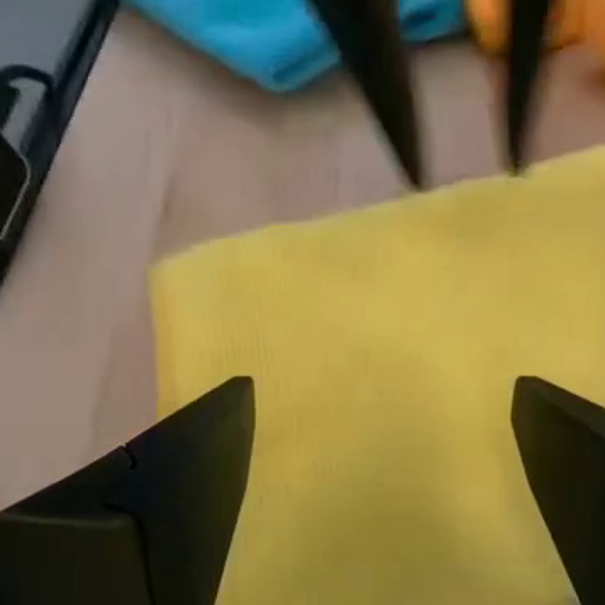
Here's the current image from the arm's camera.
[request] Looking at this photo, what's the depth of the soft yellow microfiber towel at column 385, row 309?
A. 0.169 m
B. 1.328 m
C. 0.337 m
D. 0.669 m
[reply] A
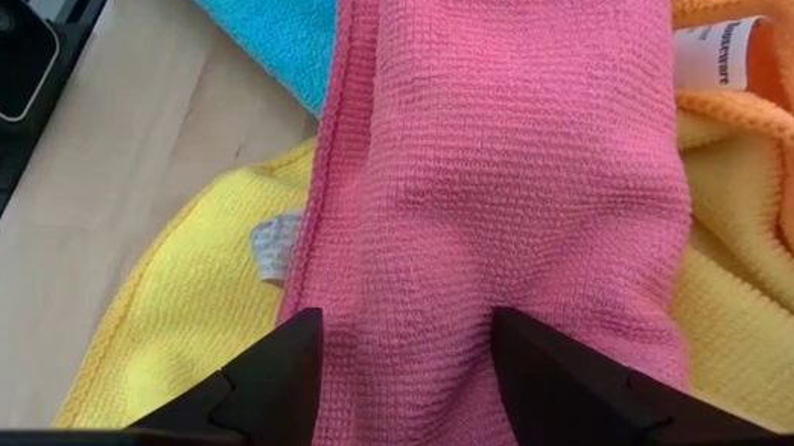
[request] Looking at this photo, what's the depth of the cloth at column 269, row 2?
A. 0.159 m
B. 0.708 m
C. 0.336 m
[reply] A
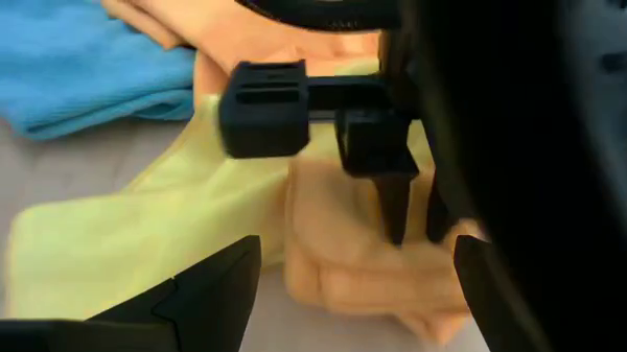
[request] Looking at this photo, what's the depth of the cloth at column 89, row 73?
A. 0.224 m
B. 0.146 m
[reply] A
